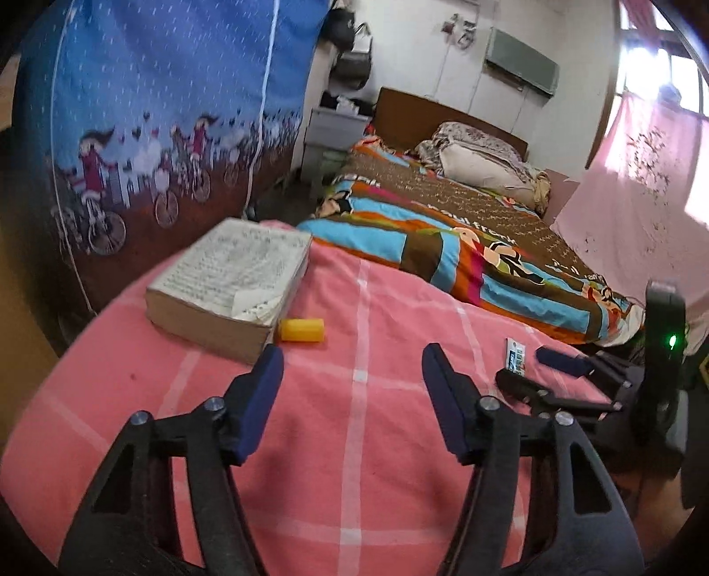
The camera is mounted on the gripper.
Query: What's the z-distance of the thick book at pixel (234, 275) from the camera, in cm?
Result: 16.9
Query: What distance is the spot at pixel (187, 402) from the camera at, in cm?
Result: 11.8
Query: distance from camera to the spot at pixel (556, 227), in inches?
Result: 53.9
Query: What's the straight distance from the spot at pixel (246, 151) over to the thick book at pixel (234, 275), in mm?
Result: 880
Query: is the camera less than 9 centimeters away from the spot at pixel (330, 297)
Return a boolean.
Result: false
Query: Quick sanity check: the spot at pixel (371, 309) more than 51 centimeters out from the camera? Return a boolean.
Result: false
